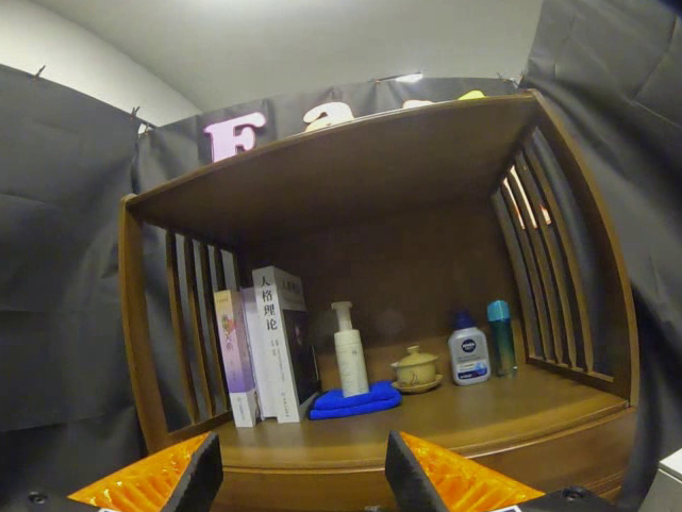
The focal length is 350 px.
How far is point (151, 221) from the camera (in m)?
0.484
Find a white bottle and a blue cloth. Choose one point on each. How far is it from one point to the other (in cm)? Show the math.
White bottle: pixel (345, 340), depth ≈ 55.6 cm
Blue cloth: pixel (335, 406), depth ≈ 48.8 cm
Gap across the image ≈ 10.6 cm
Depth gap = 55.6 - 48.8 = 6.8 cm
Straight-line distance = sqrt(gap across the image^2 + depth gap^2) = sqrt(10.6^2 + 6.8^2) = 12.6 cm
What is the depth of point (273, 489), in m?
0.310
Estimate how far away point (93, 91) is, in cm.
132.1
